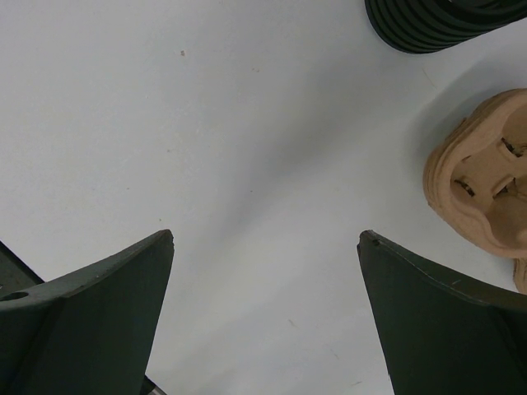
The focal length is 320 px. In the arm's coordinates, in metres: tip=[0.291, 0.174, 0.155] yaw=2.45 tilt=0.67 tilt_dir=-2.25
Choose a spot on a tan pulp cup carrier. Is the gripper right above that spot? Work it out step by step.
Tan pulp cup carrier: at (474, 177)
Spot straight below the gripper: (267, 185)
Offset right in the image ≈ 0.167 m
Offset up in the image ≈ 0.010 m
Image right, in the arm's axes = (cos(yaw), sin(yaw)) = (cos(2.45), sin(2.45)) = (-0.770, 0.638)
Image up, in the arm's axes = (-sin(yaw), cos(yaw)) = (-0.638, -0.770)
Move = offset right · image right + offset up · image up = 0.167 · (-0.770, 0.638) + 0.010 · (-0.638, -0.770) = (-0.135, 0.099) m
New position = tip + move = (0.291, 0.174) + (-0.135, 0.099) = (0.156, 0.273) m
Length of the move = √((-0.135)² + 0.099²) = 0.167 m
Lined up (within 0.02 m)? 0.167 ≥ 0.02, so no
